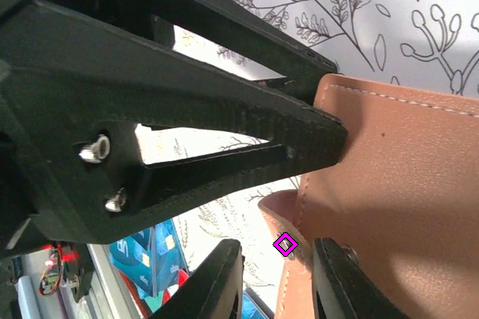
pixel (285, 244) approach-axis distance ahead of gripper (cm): 1
